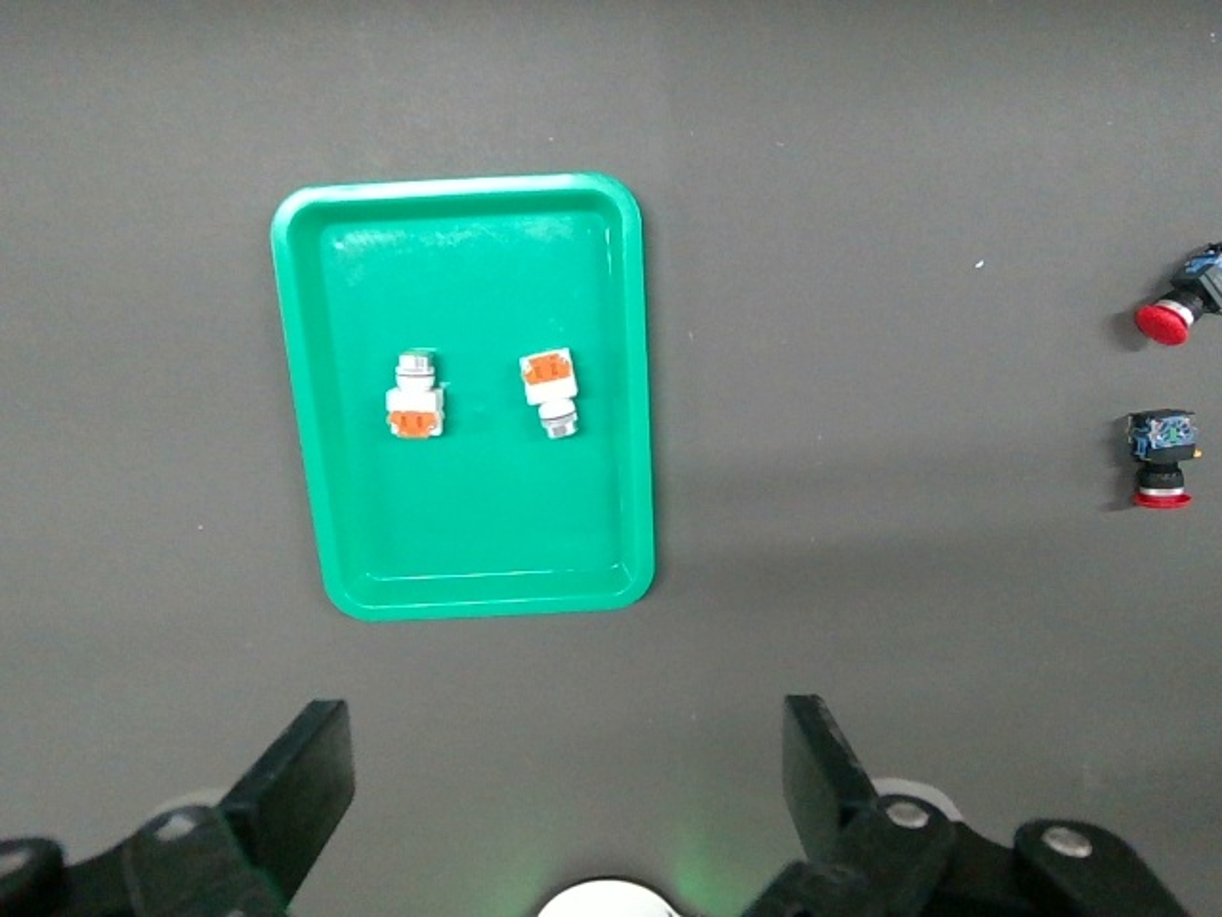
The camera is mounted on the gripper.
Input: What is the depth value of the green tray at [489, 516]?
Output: 60.4cm or so.
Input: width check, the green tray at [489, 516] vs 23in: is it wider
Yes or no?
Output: no
